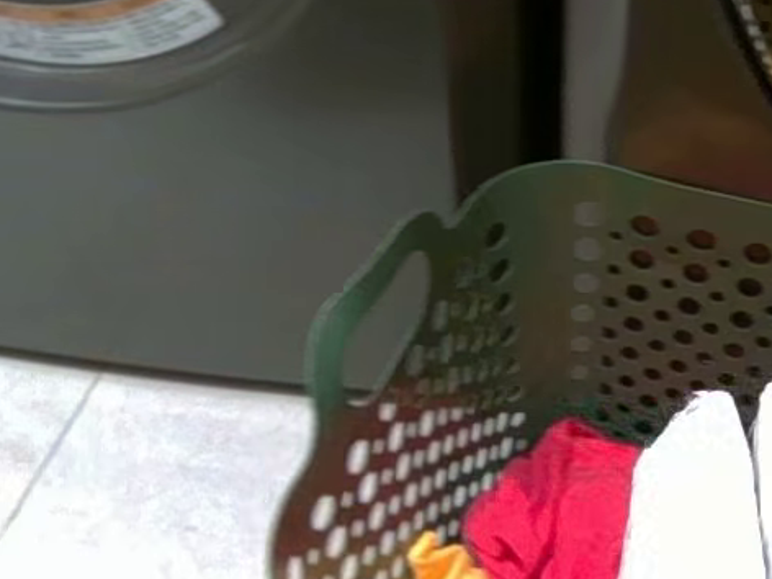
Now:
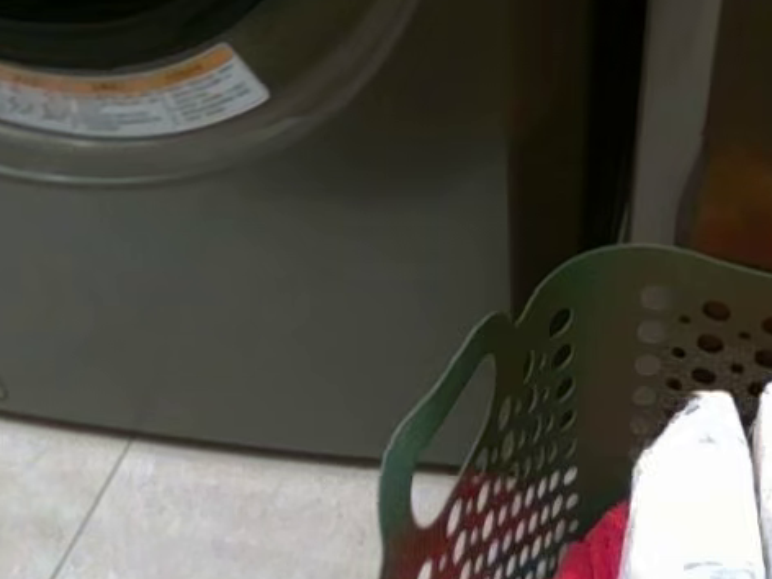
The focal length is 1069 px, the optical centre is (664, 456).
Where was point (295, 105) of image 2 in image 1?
[244, 31]
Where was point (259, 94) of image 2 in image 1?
[212, 20]
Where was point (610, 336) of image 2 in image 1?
[547, 252]
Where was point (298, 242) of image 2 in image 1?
[252, 166]
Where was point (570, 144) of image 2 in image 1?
[505, 67]
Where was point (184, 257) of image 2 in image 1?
[144, 182]
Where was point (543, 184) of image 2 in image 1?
[482, 106]
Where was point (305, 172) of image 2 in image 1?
[255, 95]
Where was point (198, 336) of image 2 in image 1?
[161, 262]
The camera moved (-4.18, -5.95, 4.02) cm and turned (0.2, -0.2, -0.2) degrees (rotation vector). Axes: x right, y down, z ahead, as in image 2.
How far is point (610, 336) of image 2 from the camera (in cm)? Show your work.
In image 1: (547, 252)
Lens distortion: small
With the camera's turn undone = (547, 252) rotated by (-0.2, 0.2, 0.2) degrees = (552, 256)
Parallax in y = 256 - 336 = -80 px
Pixels from centre = 256 - 456 = -200 px
Depth = (focal length * move down - pixels from centre * move ahead) / parallax = (1069 * (-5.95) - (-200) * 4.02) / (-80) = (-6360.55 - (-804)) / (-80) = -5556.55 / (-80) = 69.5 cm
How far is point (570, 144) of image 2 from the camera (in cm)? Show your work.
In image 1: (505, 67)
Lens distortion: small
With the camera's turn undone = (505, 67) rotated by (-0.2, 0.2, 0.2) degrees = (510, 71)
Parallax in y = 71 - 144 = -73 px
Pixels from centre = 71 - 456 = -385 px
Depth = (focal length * move down - pixels from centre * move ahead) / parallax = (1069 * (-5.95) - (-385) * 4.02) / (-73) = (-6360.55 - (-1547.7)) / (-73) = -4812.85 / (-73) = 65.9 cm
